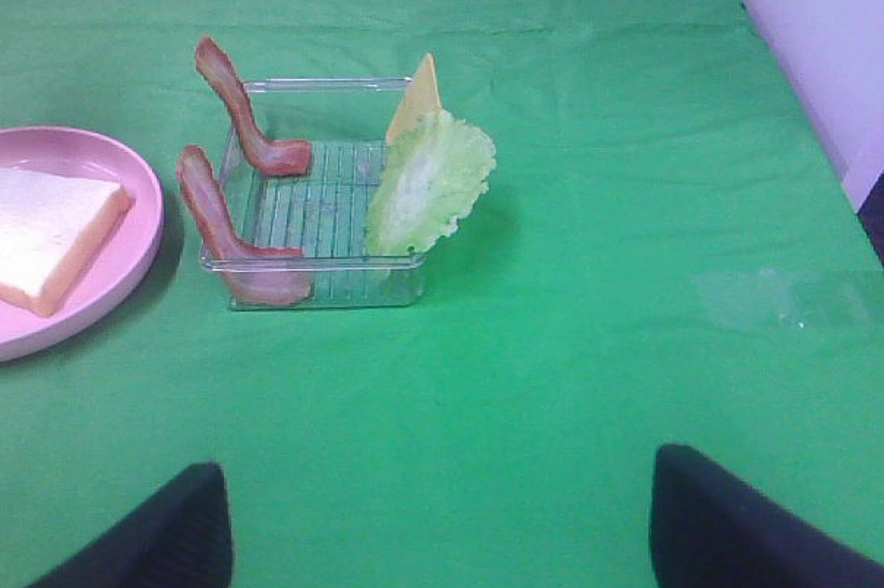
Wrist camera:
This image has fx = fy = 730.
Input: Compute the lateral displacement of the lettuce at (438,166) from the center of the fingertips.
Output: Right: 13 millimeters.
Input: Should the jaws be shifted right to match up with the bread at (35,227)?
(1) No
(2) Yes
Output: 1
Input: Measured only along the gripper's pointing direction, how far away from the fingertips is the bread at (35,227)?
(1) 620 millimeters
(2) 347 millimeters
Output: 2
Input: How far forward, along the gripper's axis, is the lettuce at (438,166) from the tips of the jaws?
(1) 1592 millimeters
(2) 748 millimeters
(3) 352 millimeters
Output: 3
